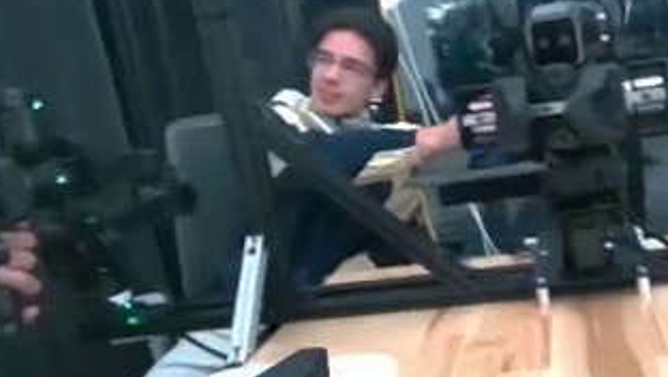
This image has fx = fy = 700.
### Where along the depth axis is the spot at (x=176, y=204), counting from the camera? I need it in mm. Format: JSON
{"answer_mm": 1136}

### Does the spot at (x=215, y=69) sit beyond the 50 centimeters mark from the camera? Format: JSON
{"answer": true}

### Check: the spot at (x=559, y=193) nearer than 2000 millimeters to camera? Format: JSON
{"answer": true}

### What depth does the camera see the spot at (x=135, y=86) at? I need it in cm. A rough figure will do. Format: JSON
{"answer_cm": 280}

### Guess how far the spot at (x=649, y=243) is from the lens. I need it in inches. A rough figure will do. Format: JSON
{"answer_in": 31}

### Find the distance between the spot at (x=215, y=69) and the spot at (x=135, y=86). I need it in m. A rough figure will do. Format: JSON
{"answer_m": 2.10}

